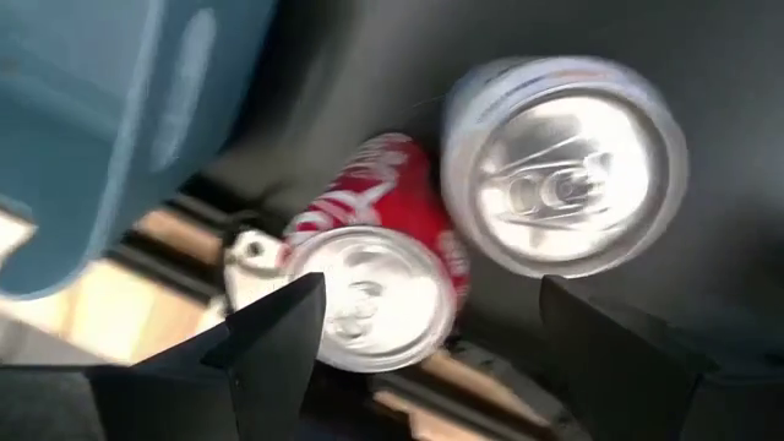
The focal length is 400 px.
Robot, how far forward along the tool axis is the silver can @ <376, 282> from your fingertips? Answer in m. 0.025 m
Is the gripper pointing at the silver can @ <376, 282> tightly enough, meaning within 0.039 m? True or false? true
